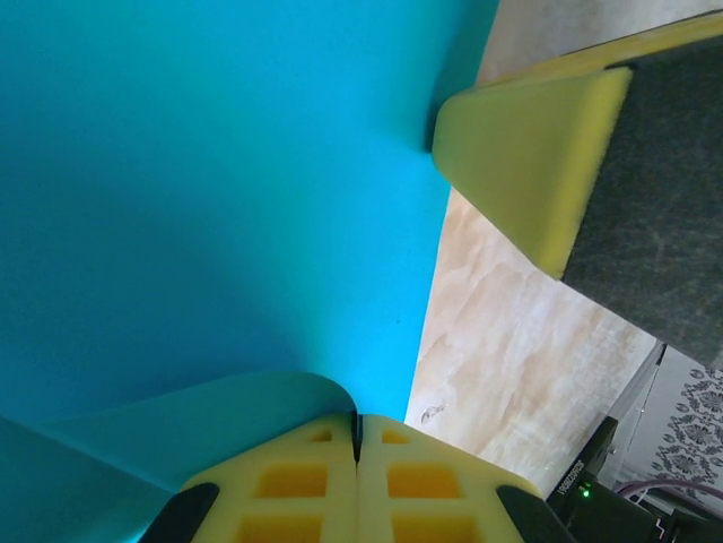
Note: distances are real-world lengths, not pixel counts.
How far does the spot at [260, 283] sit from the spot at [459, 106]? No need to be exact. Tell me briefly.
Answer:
Approximately 5 centimeters.
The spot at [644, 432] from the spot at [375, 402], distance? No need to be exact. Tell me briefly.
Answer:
Approximately 70 centimeters.
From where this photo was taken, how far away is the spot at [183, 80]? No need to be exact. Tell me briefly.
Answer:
It's 6 centimeters away.
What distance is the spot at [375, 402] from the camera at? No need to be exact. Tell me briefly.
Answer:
Close to 12 centimeters.
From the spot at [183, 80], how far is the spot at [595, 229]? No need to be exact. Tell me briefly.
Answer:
approx 7 centimeters
